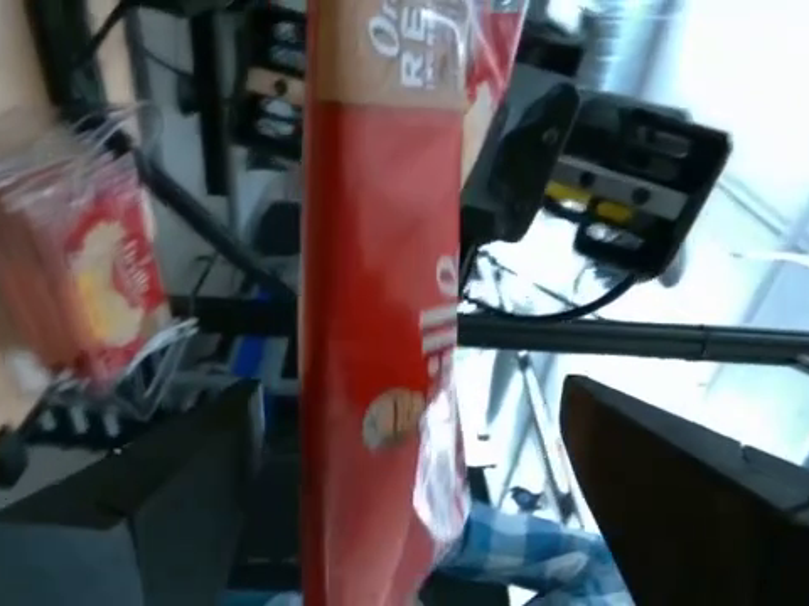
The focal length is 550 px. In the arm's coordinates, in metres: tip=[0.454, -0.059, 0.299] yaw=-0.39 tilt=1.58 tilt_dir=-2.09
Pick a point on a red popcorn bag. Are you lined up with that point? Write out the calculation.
Red popcorn bag: pixel (410, 58)
Where the gripper would land, going straight down: left of the picture
Error right in the picture ≈ 0.063 m
Error up in the picture ≈ -0.011 m
Picture right, in the arm's axes = (cos(yaw), sin(yaw)) = (cos(-0.39), sin(-0.39)) = (0.925, -0.380)
Picture up, in the arm's axes = (-sin(yaw), cos(yaw)) = (0.380, 0.925)
Move = error right · picture right + error up · picture up = 0.063 · (0.925, -0.380) + (-0.011) · (0.380, 0.925) = (0.054, -0.034) m
New position = tip + move = (0.454, -0.059) + (0.054, -0.034) = (0.508, -0.093) m
Distance to move = √(0.054² + (-0.034)²) = 0.064 m
Lined up (within 0.02 m)? 0.064 ≥ 0.02, so no
